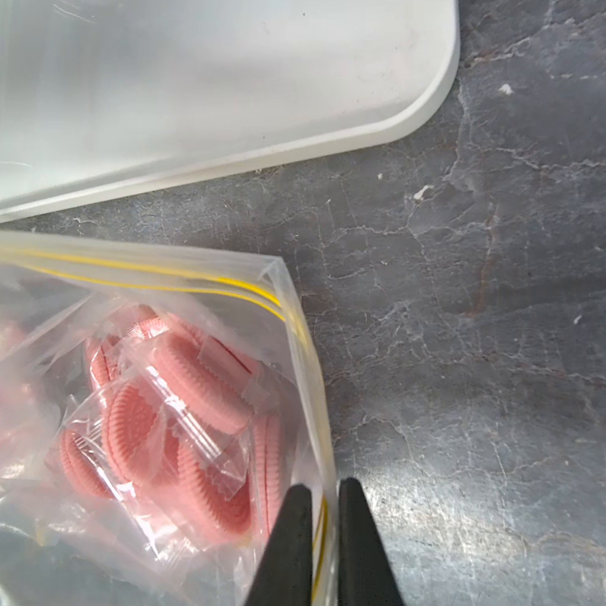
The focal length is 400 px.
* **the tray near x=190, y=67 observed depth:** 219 millimeters.
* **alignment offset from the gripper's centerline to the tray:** 72 millimeters left; 91 millimeters up.
